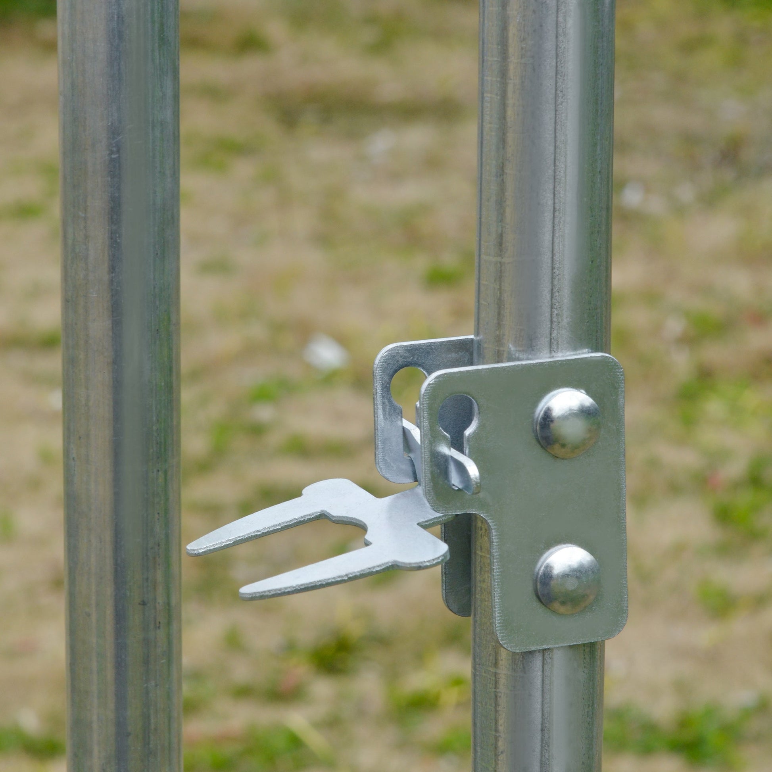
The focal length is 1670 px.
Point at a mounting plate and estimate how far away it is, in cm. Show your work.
Pixel: (537, 490)
Edge pixels: (505, 365), (574, 643)
Size in the image = √((574 − 505)² + (643 − 365)²) = 286 px
Real size ≈ 7.1 cm
Depth = focal length × real size ÷ size in the image = 1670 × 7.1 ÷ 286 = 41.5 cm
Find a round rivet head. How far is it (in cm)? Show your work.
Pixel: (567, 579)
Edge pixels: (559, 613), (575, 545)
Size in the image = √((575 − 559)² + (613 − 545)²) = 70 px
Real size ≈ 1.7 cm
Depth = focal length × real size ÷ size in the image = 1670 × 1.7 ÷ 70 = 40.6 cm
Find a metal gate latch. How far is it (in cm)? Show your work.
Pixel: (490, 475)
Edge pixels: (187, 546), (623, 485)
Size in the image = √((623 − 187)² + (546 − 485)²) = 440 px
Real size ≈ 11.0 cm
Depth = focal length × real size ÷ size in the image = 1670 × 11.0 ÷ 440 = 41.8 cm
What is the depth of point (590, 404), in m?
0.415
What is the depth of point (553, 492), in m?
0.417
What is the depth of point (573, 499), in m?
0.419
